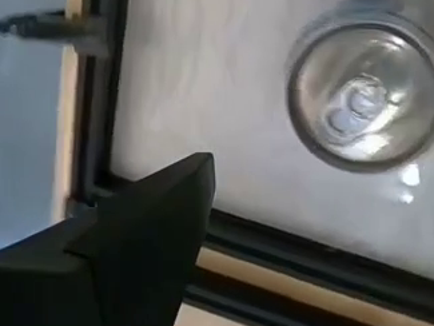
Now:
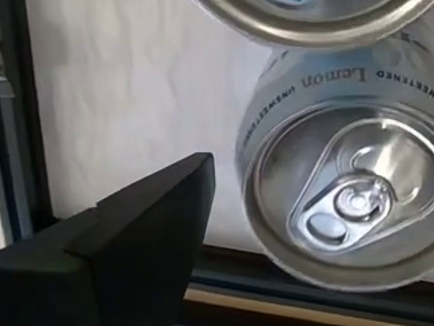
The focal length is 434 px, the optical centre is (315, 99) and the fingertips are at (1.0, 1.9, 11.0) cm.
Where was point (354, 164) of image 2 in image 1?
[364, 73]
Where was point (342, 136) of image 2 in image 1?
[357, 53]
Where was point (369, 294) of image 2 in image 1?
[373, 278]
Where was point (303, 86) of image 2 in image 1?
[336, 16]
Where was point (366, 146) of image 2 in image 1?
[373, 60]
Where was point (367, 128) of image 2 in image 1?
[375, 48]
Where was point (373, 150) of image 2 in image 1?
[378, 64]
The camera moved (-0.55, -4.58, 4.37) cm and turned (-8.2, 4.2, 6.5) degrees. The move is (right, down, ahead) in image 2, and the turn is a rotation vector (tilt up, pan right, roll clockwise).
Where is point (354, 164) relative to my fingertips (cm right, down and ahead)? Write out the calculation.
Same point in image 1: (364, 73)
Lens distortion: small
With the camera's turn undone = (364, 73) rotated by (8.2, -4.2, -6.5) degrees = (326, 6)
Shift in y = 6 - 164 = -158 px
Pixels from centre = 6 - 99 = -93 px
Depth = (focal length · move down - pixels from centre · move ahead) / shift = (434 · (-4.58) - (-93) · 4.37) / (-158) = (-1987.72 - (-406.41)) / (-158) = -1581.31 / (-158) = 10.0 cm
Right of the camera = (x - centre x) · depth / focal length = (354 - 315) · 10.0 / 434 = 0.9 cm
Down from the camera = (y - centre y) · depth / focal length = (164 - 99) · 10.0 / 434 = 1.5 cm
Offset = (right, down, depth) - fingertips = (0.9, 1.5, 10.0) - (1.0, 1.9, 11.0) = (-0.1, -0.4, -1.0) cm
If I closed now, would that point be between the fingertips? yes
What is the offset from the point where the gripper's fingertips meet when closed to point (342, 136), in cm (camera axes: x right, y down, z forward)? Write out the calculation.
Same point in image 1: (357, 53)
Lens distortion: small
With the camera's turn undone = (357, 53) rotated by (8.2, -4.2, -6.5) degrees = (317, -14)
Shift in y = -14 - 136 = -150 px
Pixels from centre = -14 - 99 = -113 px
Depth = (focal length · move down - pixels from centre · move ahead) / shift = (434 · (-4.58) - (-113) · 4.37) / (-150) = (-1987.72 - (-493.81)) / (-150) = -1493.91 / (-150) = 10.0 cm
Right of the camera = (x - centre x) · depth / focal length = (342 - 315) · 10.0 / 434 = 0.6 cm
Down from the camera = (y - centre y) · depth / focal length = (136 - 99) · 10.0 / 434 = 0.9 cm
Offset = (right, down, depth) - fingertips = (0.6, 0.9, 10.0) - (1.0, 1.9, 11.0) = (-0.4, -1.0, -1.0) cm
If I closed now, would that point be between the fingertips? maybe
